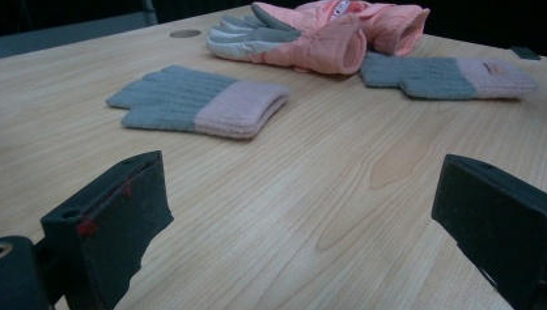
**Question:** I want to know how far the surface at x=173, y=12 is from the camera. Don't use digits.
**Answer:** one hundred sixty centimetres

**Question:** I want to know how far the surface at x=164, y=16 is from the camera. Don't use digits.
**Answer:** one hundred fifty-eight centimetres

**Question:** I want to know how far the surface at x=524, y=164 is from the camera. Don't use digits.
**Answer:** twenty centimetres

**Question:** I want to know how far the surface at x=479, y=101 is from the camera. Don't use digits.
**Answer:** twenty-seven centimetres

**Question:** I want to know how far the surface at x=158, y=29 is from the camera. Don't use digits.
**Answer:** forty-eight centimetres

**Question:** I want to know how far the surface at x=370, y=86 is from the camera. Don't use digits.
**Answer:** thirty centimetres

